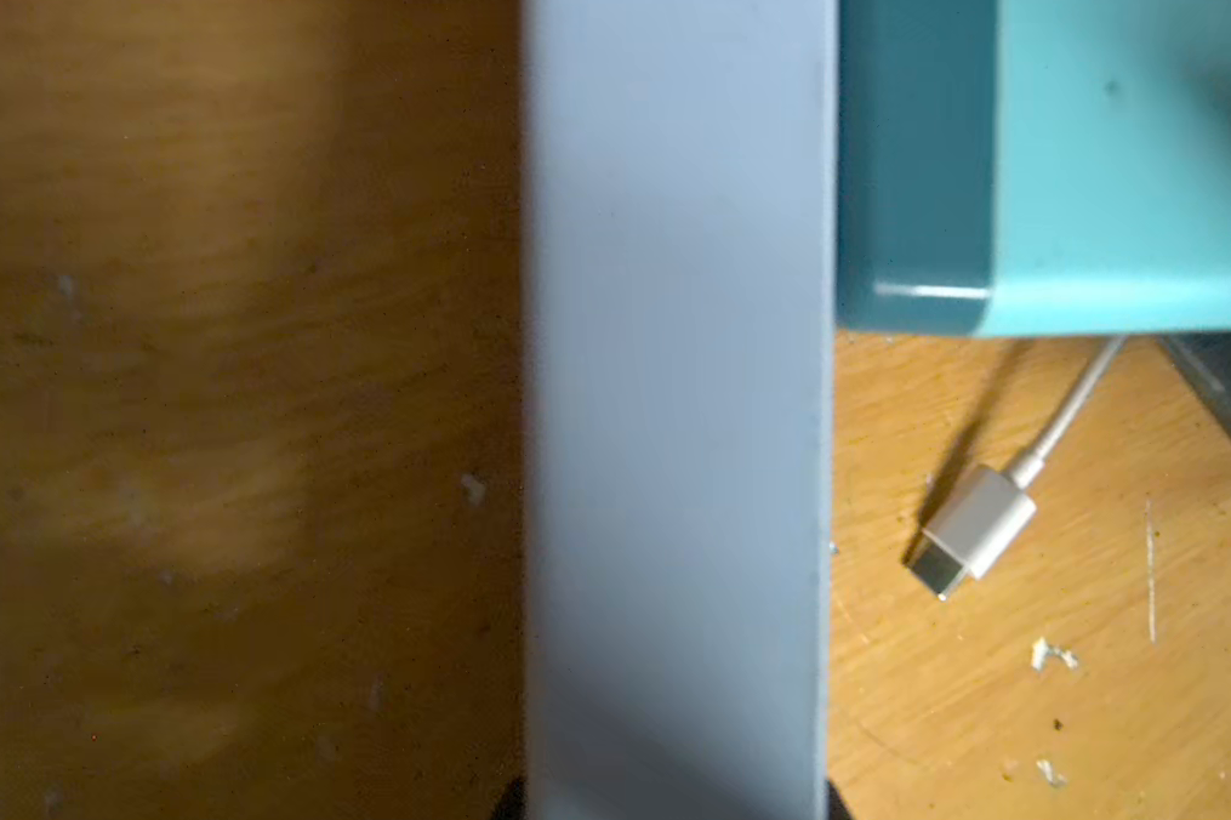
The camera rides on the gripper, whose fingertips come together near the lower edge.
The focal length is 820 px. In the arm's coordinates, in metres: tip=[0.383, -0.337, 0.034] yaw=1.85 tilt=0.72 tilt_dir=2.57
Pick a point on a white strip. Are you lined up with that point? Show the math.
White strip: pixel (678, 244)
Where the gripper would land if lowered vertically: (571, 738)
Offset right in the image ~ -0.013 m (measured in the arm's xy plane; from this camera angle, the point appears right of the landing spot)
Offset up in the image ~ 0.059 m
Image right, in the arm's axes = (cos(yaw), sin(yaw)) = (cos(1.85), sin(1.85)) = (-0.276, 0.961)
Image up, in the arm's axes = (-sin(yaw), cos(yaw)) = (-0.961, -0.276)
Move = offset right * image right + offset up * image up = -0.013 * (-0.276, 0.961) + 0.059 * (-0.961, -0.276) = (-0.053, -0.029) m
Target = tip + move = (0.383, -0.337) + (-0.053, -0.029) = (0.330, -0.366) m
Distance to move = sqrt((-0.053)**2 + (-0.029)**2) = 0.060 m
Lined up (within 0.02 m)? 0.060 >= 0.02, so no
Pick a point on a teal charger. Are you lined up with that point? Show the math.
Teal charger: pixel (1089, 95)
Where the gripper would land if lowered vertically: (571, 738)
Offset right in the image ~ 0.016 m
Offset up in the image ~ 0.070 m
Image right, in the arm's axes = (cos(yaw), sin(yaw)) = (cos(1.85), sin(1.85)) = (-0.276, 0.961)
Image up, in the arm's axes = (-sin(yaw), cos(yaw)) = (-0.961, -0.276)
Move = offset right * image right + offset up * image up = 0.016 * (-0.276, 0.961) + 0.070 * (-0.961, -0.276) = (-0.072, -0.004) m
Target = tip + move = (0.383, -0.337) + (-0.072, -0.004) = (0.311, -0.341) m
Distance to move = sqrt((-0.072)**2 + (-0.004)**2) = 0.072 m
Lined up (within 0.02 m)? 0.072 >= 0.02, so no
